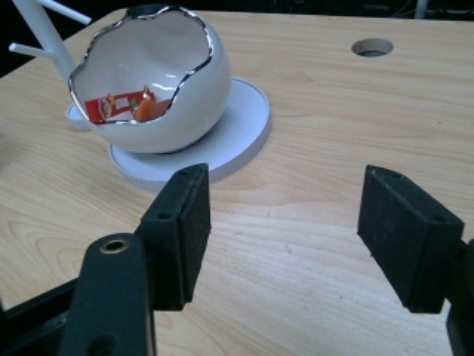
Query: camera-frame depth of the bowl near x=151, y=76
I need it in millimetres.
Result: 325 mm
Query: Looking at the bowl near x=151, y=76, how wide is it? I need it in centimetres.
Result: 12.5 cm
